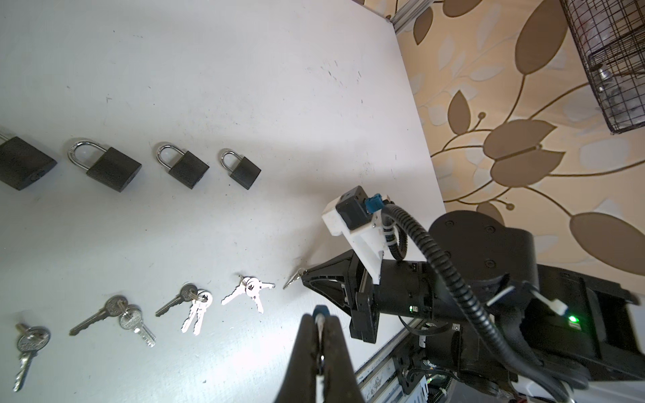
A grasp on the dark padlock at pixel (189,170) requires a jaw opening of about 1.2in.
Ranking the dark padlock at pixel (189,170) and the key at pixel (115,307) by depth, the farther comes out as the dark padlock.
